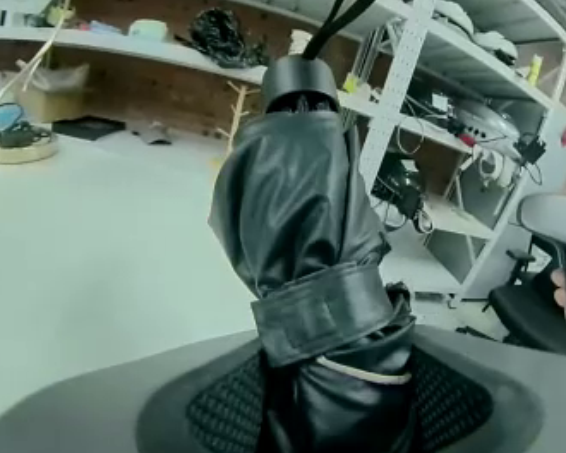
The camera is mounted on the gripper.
the surface at (385, 158)–the surface at (541, 345) distance (millimetres): 1102
depth reading for the surface at (385, 158) (millimetres): 1199
3D distance between the surface at (520, 314) and the surface at (191, 134) (millimetres): 1867
measured depth of the surface at (458, 23) (millimetres): 750
depth at the surface at (460, 138) (millimetres): 932
farther from viewpoint the surface at (520, 314) vs the surface at (541, 345): surface at (520, 314)
depth of the surface at (191, 134) (millimetres): 1397
the surface at (199, 19) distance from viewpoint (millimetres): 759
